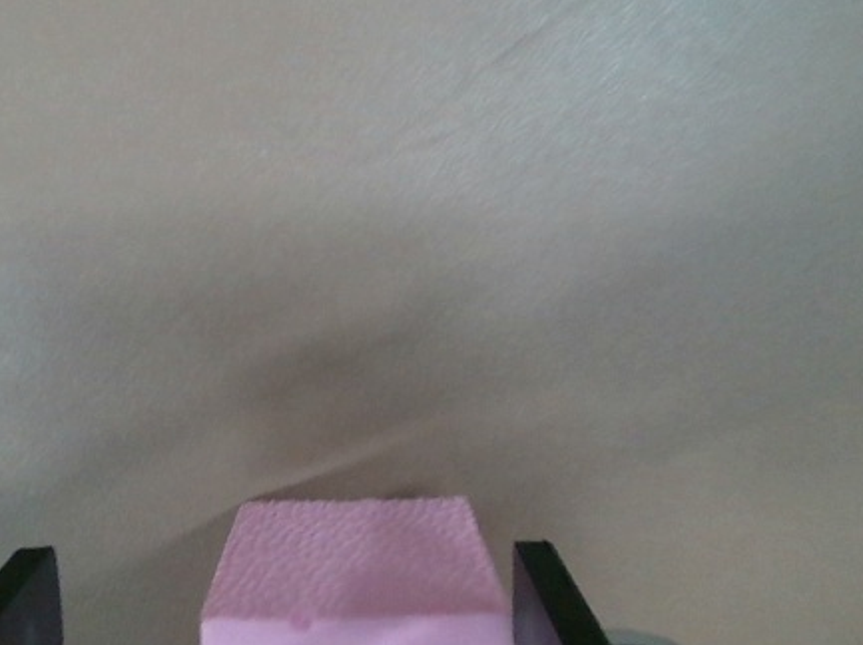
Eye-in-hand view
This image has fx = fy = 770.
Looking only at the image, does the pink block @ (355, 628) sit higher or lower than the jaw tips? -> lower
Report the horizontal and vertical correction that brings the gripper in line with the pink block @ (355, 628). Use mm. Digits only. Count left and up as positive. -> [-14, -5]
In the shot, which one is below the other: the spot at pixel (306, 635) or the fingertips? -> the spot at pixel (306, 635)
